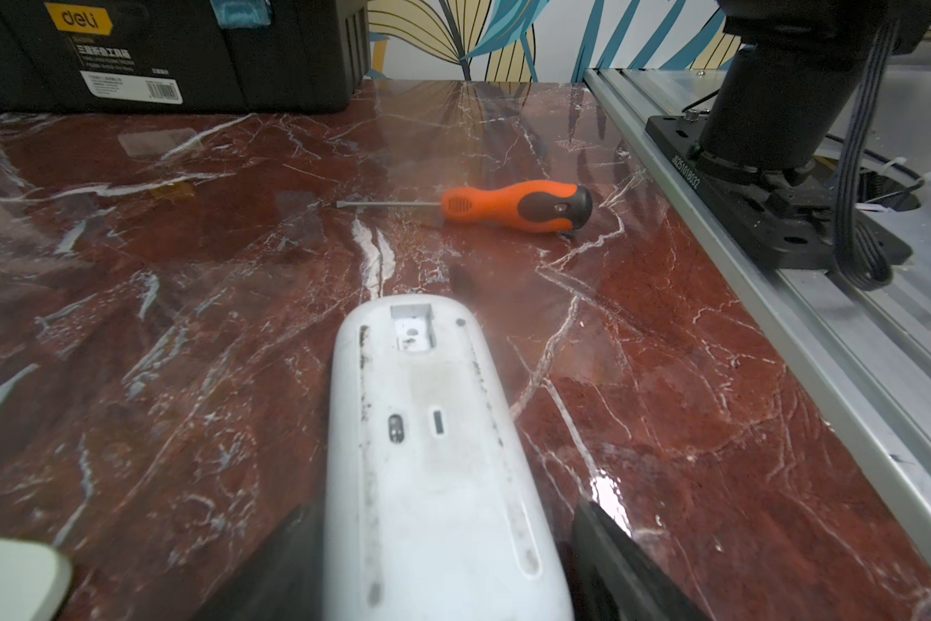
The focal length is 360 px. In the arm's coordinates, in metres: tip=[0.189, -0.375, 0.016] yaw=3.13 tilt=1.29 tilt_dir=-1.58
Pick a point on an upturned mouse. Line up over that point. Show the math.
Upturned mouse: at (427, 419)
Spot straight below the gripper: (444, 515)
Gap right in the picture ~ -0.004 m
Gap up in the picture ~ 0.018 m
Picture right, in the arm's axes = (cos(yaw), sin(yaw)) = (cos(3.13), sin(3.13)) = (-1.000, 0.012)
Picture up, in the arm's axes = (-sin(yaw), cos(yaw)) = (-0.012, -1.000)
Move = gap right * picture right + gap up * picture up = -0.004 * (-1.000, 0.012) + 0.018 * (-0.012, -1.000) = (0.004, -0.018) m
Target = tip + move = (0.189, -0.375) + (0.004, -0.018) = (0.193, -0.393) m
Distance to move = sqrt(0.004**2 + (-0.018)**2) = 0.018 m
Lined up to begin with (within 0.02 m)? 0.018 < 0.02, so yes
